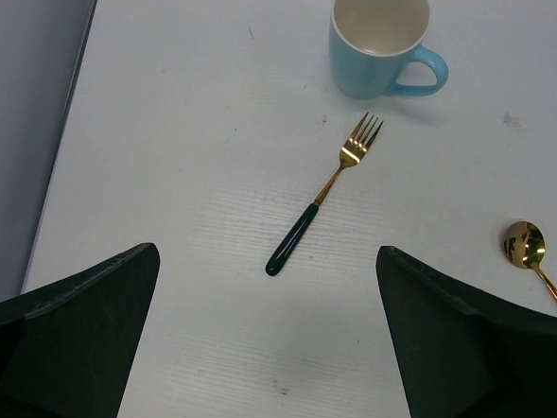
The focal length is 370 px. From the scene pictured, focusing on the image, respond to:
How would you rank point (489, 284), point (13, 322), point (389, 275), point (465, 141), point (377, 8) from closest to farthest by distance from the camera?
1. point (13, 322)
2. point (389, 275)
3. point (377, 8)
4. point (489, 284)
5. point (465, 141)

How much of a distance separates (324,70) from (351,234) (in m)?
0.180

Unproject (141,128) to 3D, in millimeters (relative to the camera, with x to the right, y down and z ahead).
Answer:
(-150, -88, 405)

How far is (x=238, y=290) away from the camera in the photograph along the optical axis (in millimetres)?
367

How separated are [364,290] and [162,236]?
0.694 feet

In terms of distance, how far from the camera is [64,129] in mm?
412

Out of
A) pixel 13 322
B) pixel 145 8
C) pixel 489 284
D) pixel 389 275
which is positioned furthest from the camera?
pixel 145 8

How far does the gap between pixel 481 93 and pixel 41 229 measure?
1.607 ft

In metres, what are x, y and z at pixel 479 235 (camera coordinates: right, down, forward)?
(0.198, 0.027, 0.359)

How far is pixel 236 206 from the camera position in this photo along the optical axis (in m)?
0.382

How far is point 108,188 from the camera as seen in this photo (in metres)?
0.396

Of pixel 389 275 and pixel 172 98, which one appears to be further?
pixel 172 98

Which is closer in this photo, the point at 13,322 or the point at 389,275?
the point at 13,322

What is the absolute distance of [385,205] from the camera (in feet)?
1.217

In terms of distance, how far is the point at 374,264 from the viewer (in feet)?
1.188

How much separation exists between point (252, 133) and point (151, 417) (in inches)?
11.77

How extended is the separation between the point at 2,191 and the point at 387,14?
0.435 m

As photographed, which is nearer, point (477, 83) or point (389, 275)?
point (389, 275)

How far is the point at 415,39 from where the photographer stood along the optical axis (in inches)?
12.14

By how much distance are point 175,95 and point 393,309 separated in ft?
1.174

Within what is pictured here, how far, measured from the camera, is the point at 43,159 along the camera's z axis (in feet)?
1.406

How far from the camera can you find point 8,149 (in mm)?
401

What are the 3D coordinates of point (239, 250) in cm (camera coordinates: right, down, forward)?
(-3.9, 4.2, 37.4)
